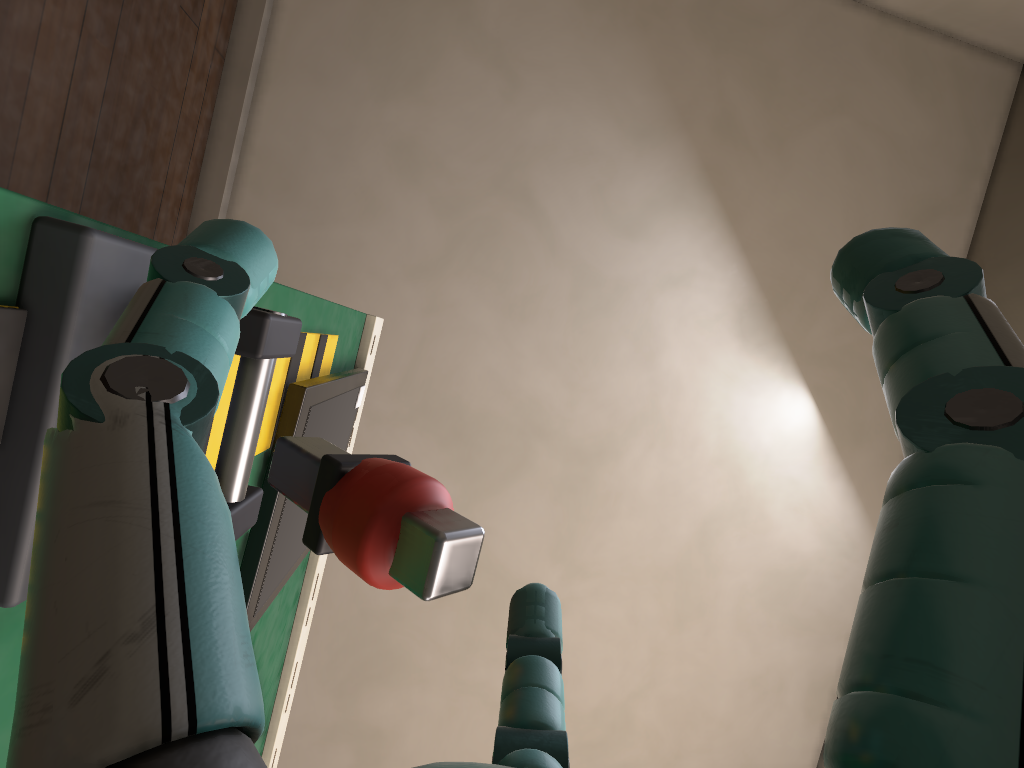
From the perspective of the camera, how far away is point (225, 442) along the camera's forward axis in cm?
24.6

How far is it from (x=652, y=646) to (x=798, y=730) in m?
0.695

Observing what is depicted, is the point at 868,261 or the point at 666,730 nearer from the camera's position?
the point at 868,261

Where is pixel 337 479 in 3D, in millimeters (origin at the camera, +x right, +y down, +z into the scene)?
(-60, 33, 173)

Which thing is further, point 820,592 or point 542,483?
point 820,592

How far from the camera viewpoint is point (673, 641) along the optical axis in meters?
1.840

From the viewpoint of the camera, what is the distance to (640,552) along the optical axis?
5.909 ft

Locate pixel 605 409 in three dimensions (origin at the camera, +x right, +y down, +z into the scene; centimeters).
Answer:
(32.5, 8.9, 174.8)

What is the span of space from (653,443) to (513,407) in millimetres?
515

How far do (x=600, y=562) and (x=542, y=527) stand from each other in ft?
0.818

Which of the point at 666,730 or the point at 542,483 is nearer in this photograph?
the point at 542,483

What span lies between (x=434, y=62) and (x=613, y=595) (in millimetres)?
1896

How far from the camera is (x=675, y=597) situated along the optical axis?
182.8 cm

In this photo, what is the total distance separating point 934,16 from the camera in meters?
1.713

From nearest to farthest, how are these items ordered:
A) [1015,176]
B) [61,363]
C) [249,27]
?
[61,363]
[249,27]
[1015,176]

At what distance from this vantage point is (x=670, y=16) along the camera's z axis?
1670 mm

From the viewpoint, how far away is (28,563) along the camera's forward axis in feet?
0.637

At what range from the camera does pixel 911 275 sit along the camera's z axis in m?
0.091

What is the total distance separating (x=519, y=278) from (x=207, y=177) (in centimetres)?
99.9

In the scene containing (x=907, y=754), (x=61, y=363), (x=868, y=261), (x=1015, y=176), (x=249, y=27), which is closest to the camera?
(x=907, y=754)

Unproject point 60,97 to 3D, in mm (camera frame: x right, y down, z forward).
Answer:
(-897, -569, 999)

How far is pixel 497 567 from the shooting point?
175.0 cm

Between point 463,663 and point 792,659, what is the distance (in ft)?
4.057
